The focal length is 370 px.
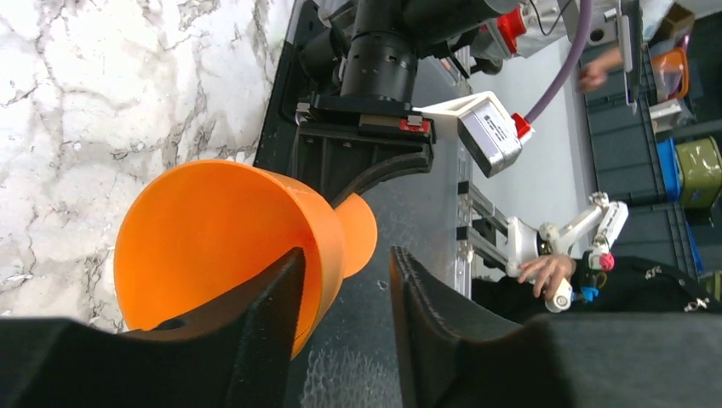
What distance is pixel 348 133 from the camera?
0.267 meters

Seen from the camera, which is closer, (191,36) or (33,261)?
(33,261)

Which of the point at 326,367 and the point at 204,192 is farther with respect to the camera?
the point at 326,367

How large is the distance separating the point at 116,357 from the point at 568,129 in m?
2.677

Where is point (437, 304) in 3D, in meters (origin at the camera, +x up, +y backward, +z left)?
(-0.023, -0.086, -0.017)

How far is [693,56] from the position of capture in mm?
2125

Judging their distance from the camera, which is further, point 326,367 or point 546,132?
point 546,132

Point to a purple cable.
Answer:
[572, 52]

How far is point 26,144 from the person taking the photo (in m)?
0.260

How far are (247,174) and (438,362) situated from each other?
0.342 feet

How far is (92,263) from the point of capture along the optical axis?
0.280m

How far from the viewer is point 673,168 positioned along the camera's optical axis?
6.269 ft

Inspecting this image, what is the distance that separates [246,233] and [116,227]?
0.203 m

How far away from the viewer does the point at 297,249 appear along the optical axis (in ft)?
0.453

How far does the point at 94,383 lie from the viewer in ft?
0.122

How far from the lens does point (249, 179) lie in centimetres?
14.3

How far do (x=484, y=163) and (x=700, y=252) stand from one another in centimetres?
228.0

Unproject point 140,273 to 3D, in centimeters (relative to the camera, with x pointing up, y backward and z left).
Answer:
(-2.5, -13.9, 8.5)
